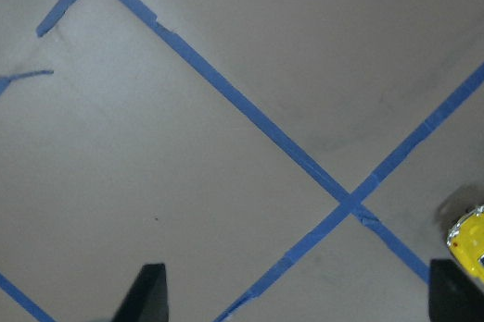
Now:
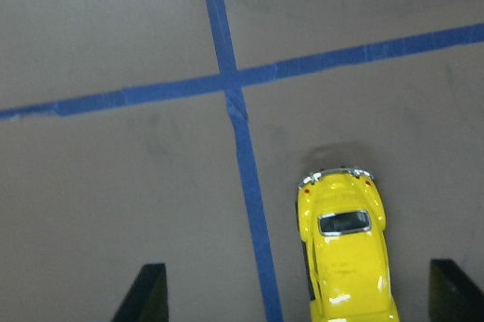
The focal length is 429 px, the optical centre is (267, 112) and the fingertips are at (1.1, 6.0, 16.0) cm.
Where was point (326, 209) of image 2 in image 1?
[480, 251]
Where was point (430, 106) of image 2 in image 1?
out of view
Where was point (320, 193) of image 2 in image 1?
[466, 241]
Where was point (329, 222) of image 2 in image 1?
out of view
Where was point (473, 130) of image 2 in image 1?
out of view
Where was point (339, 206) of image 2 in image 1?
out of view
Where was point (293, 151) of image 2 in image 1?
[424, 219]
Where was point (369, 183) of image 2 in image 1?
out of view
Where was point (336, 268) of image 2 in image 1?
out of view
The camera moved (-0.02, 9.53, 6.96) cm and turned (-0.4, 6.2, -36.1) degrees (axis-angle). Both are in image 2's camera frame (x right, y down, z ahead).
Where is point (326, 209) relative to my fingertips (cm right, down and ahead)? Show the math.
Same point in image 1: (480, 251)
Lens distortion: small
With the camera's turn undone = (480, 251) rotated by (0.4, -6.2, 36.1) degrees = (312, 325)
Disparity in y = 325 − 209 = 116 px
Pixels from centre = 325 − 112 = 213 px
Depth = (focal length × move down − pixels from centre × move ahead) ÷ disparity = (429 × 9.53 − 213 × 6.96) ÷ 116 = (4088.37 − 1482.48) ÷ 116 = 2605.89 ÷ 116 = 22.5 cm
Right of the camera = (x − centre x) × depth ÷ focal length = (326 − 267) × 22.5 ÷ 429 = 3.1 cm
Down from the camera = (y − centre y) × depth ÷ focal length = (209 − 112) × 22.5 ÷ 429 = 5.1 cm
Offset = (right, down, depth) − fingertips = (3.1, 5.1, 22.5) − (1.1, 6.0, 16.0) = (2.0, -0.9, 6.5) cm
If I closed now, would that point be between the fingertips? no
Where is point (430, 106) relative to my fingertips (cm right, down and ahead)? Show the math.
Same point in image 1: out of view, so can't triangulate
Estimated depth ≈ 24.2 cm
Right of the camera = (x − centre x) × depth ÷ focal length = (430 − 267) × 24.2 ÷ 429 = 9.2 cm
Down from the camera = (y − centre y) × depth ÷ focal length = (106 − 112) × 24.2 ÷ 429 = -0.3 cm
Offset = (right, down, depth) − fingertips = (9.2, -0.3, 24.2) − (1.1, 6.0, 16.0) = (8.1, -6.3, 8.2) cm
If I closed now, would that point be between the fingertips? no
